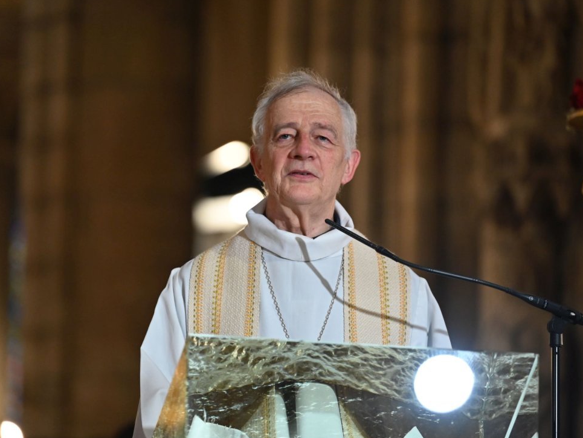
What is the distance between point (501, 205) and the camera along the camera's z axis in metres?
10.2

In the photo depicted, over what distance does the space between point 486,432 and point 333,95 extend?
246 centimetres

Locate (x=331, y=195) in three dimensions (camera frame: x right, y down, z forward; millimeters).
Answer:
(120, -72, 6986)

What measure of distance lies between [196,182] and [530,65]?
7.28 meters

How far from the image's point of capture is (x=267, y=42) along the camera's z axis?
1644 cm

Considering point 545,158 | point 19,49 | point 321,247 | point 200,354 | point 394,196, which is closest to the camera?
point 200,354

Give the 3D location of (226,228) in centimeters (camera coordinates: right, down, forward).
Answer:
(-46, 7, 1629)

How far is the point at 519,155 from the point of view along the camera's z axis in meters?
10.1

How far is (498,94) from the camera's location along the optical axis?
1020cm

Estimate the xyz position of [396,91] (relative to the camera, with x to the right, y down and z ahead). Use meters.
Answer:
(0.56, -0.67, 12.22)

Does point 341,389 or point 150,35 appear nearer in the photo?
point 341,389

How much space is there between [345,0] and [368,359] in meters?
8.32

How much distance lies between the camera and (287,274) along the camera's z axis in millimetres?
7219

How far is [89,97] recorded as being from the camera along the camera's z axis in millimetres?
16847

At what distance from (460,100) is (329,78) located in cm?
113

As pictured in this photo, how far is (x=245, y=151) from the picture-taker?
1615 cm

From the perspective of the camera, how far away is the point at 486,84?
10687mm

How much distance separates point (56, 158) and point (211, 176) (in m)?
1.24

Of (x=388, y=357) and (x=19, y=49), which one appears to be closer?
(x=388, y=357)

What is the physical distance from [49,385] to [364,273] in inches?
381

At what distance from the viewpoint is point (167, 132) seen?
670 inches

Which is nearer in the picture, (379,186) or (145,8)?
(379,186)

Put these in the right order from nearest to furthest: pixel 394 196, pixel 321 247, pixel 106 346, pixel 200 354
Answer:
pixel 200 354
pixel 321 247
pixel 394 196
pixel 106 346
